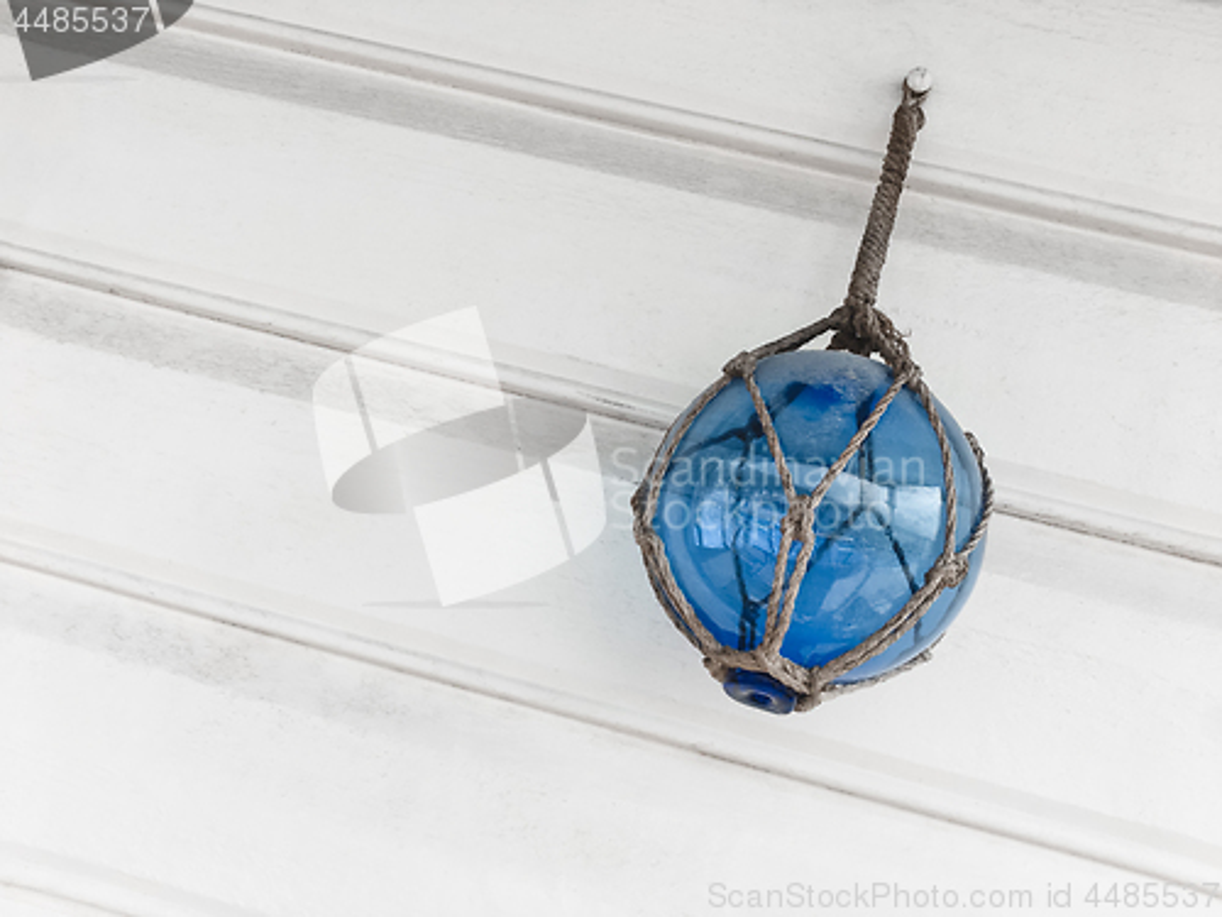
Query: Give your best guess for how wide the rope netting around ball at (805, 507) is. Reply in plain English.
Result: roughly 12.0 cm
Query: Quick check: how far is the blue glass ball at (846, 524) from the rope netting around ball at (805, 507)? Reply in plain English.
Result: My estimate is 1.7 cm.
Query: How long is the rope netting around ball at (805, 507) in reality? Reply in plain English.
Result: I'd guess 22.9 cm.
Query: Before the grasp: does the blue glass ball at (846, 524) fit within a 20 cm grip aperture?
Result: Yes
